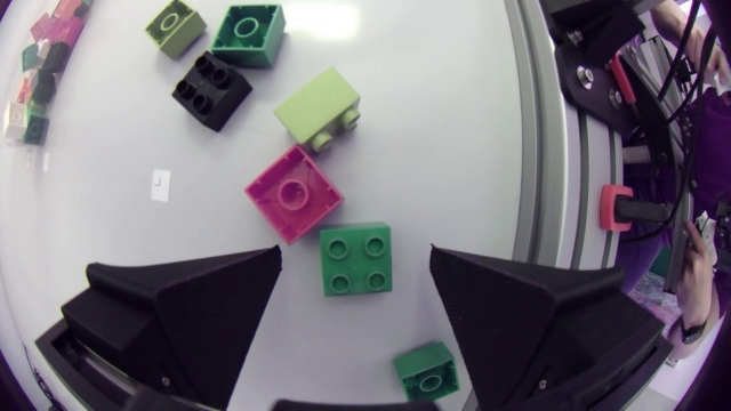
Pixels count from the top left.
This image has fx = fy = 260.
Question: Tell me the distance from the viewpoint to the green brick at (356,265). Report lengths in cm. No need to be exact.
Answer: 11 cm.

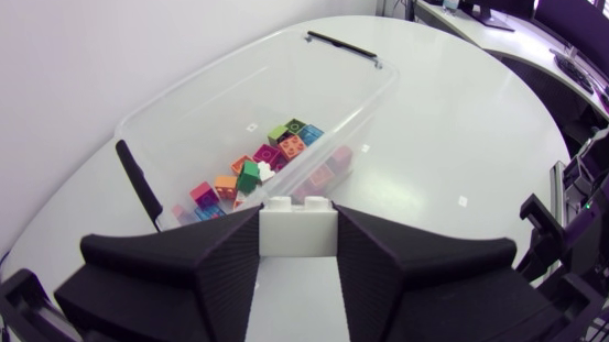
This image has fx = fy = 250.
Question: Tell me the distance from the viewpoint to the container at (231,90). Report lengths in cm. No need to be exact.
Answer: 30 cm.

